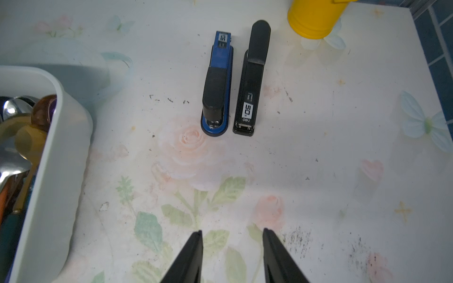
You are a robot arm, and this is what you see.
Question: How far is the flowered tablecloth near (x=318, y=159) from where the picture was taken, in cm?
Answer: About 24.6 centimetres.

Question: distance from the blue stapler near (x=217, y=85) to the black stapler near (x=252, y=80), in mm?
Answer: About 53 millimetres.

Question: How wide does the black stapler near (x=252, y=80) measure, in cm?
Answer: About 3.0 centimetres.

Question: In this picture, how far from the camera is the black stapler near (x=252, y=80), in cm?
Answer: About 22.2 centimetres.

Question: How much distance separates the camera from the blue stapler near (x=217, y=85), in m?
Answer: About 0.205 metres.

